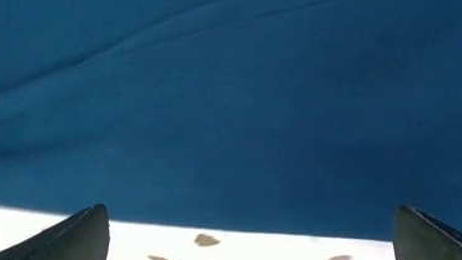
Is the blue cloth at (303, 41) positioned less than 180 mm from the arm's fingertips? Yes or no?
Yes.
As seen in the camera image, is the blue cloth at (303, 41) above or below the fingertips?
Above.
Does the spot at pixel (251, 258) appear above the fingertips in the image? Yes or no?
No.
